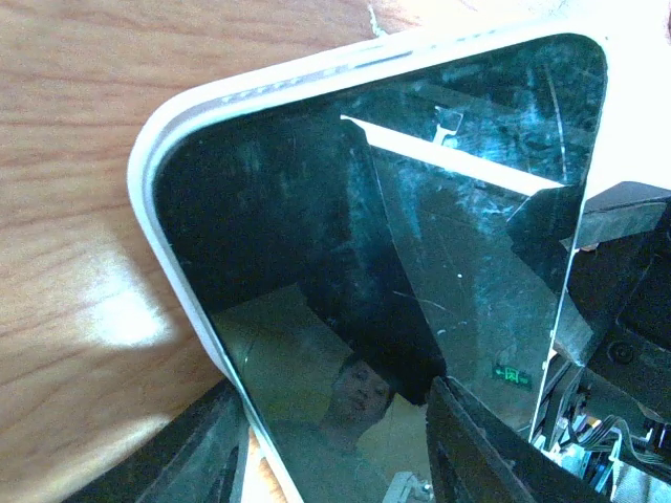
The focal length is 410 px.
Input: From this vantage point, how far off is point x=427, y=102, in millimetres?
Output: Somewhere near 75 millimetres.
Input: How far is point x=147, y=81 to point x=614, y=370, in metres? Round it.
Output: They're about 0.16 metres apart.
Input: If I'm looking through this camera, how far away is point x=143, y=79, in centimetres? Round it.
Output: The camera is 7 centimetres from point x=143, y=79.
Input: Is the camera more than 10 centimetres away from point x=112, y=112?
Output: no
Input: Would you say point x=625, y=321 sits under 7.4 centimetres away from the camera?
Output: no
